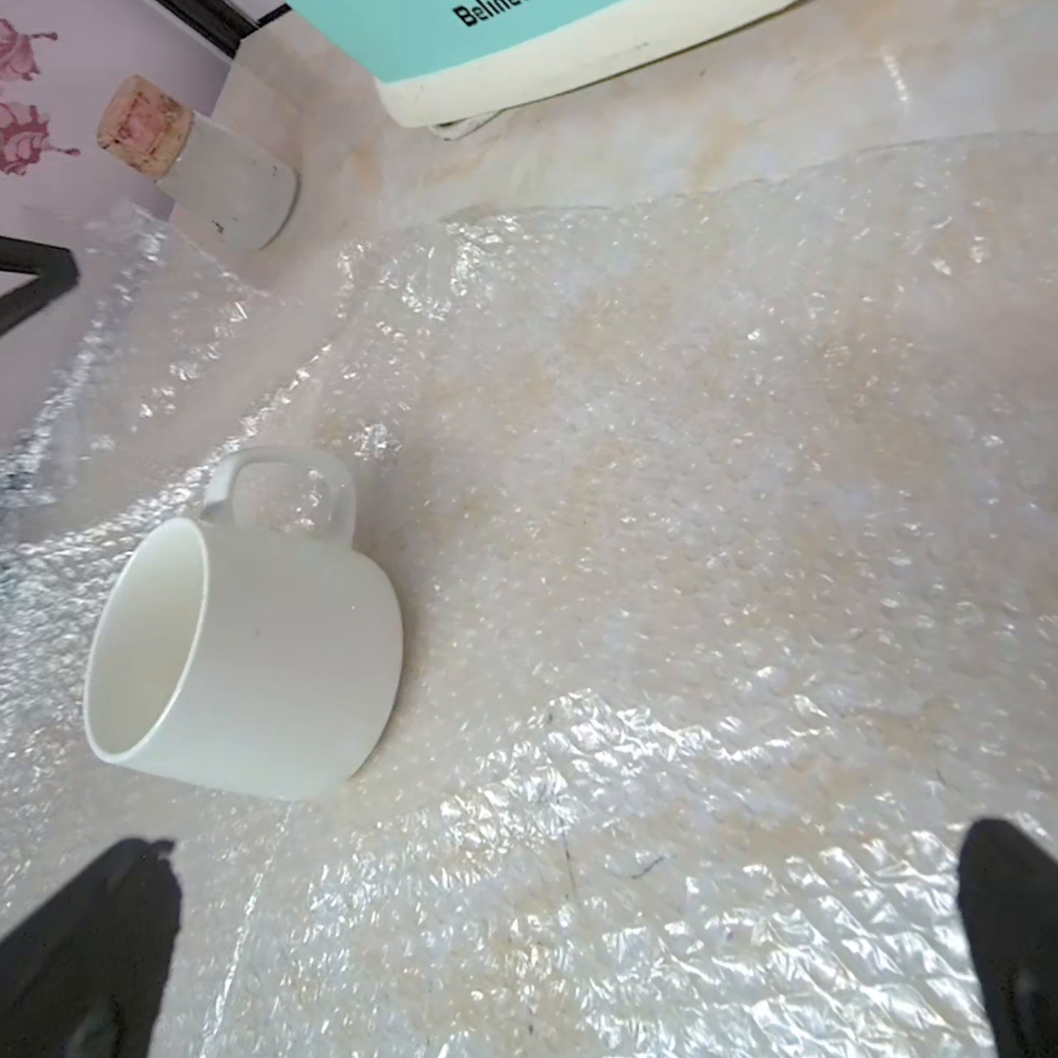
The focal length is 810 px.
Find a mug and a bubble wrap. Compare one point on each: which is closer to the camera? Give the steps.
Mug: pixel (250, 658), depth: about 27.8 cm
Bubble wrap: pixel (814, 535), depth: about 24.1 cm
Compare the depths: 24.1 < 27.8
Closer: bubble wrap
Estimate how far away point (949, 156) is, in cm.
25.8
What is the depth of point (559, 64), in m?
0.367
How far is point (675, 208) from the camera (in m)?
0.330
